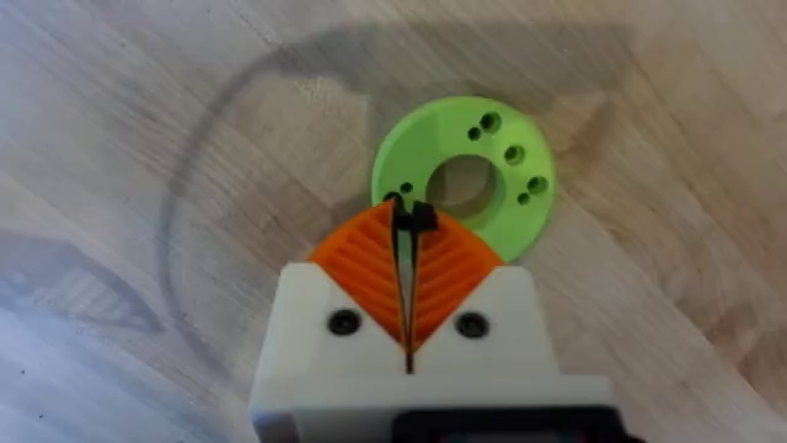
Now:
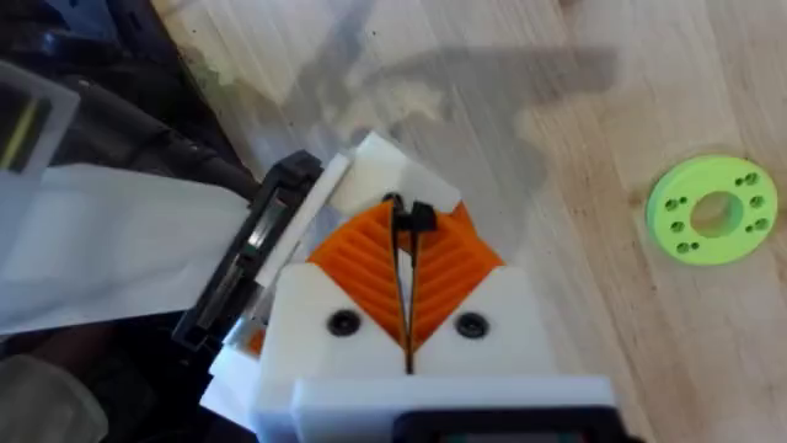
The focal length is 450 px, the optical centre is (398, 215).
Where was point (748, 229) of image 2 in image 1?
[521, 199]
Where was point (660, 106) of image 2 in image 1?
[311, 65]
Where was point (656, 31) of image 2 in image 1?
out of view
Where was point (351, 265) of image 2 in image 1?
on the gripper
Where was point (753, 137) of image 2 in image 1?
[469, 57]
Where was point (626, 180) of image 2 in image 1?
[326, 192]
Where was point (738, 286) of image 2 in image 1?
[563, 271]
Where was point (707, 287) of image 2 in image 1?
hidden
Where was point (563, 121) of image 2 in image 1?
[182, 145]
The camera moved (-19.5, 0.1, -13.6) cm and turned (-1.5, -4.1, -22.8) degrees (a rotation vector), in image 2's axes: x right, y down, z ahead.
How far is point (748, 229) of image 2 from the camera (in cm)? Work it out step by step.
In image 1: (521, 199)
Lens distortion: small
With the camera's turn undone = (521, 199) rotated by (1.5, 4.1, 22.8) degrees = (554, 243)
Shift in x = 554 − 748 = -194 px
Pixels from centre = 554 − 398 = 156 px
Depth = (focal length × move right − pixels from centre × move ahead) ÷ shift = (450 × (-19.5) − 156 × (-13.6)) ÷ (-194) = (-8775 − (-2121.6)) ÷ (-194) = -6653.4 ÷ (-194) = 34.3 cm
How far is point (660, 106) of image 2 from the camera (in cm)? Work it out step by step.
In image 1: (311, 65)
Lens distortion: small
With the camera's turn undone = (311, 65) rotated by (1.5, 4.1, 22.8) degrees = (410, 37)
Shift in x = 410 − 660 = -250 px
Pixels from centre = 410 − 398 = 12 px
Depth = (focal length × move right − pixels from centre × move ahead) ÷ shift = (450 × (-19.5) − 12 × (-13.6)) ÷ (-250) = (-8775 − (-163.2)) ÷ (-250) = -8611.8 ÷ (-250) = 34.4 cm
